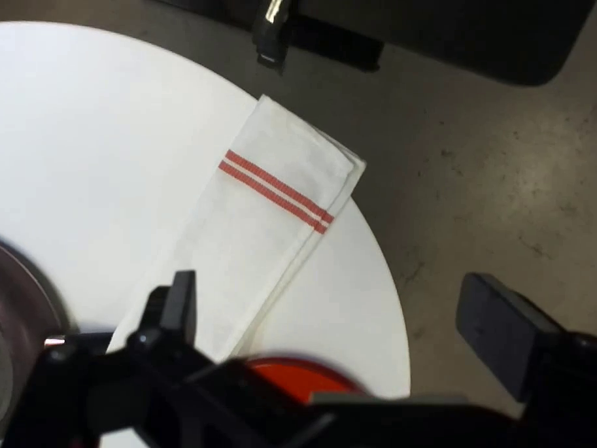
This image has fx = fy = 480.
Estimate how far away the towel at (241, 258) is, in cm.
56.7
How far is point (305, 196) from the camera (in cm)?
53.8
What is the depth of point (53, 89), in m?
0.532
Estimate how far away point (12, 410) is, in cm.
57.2
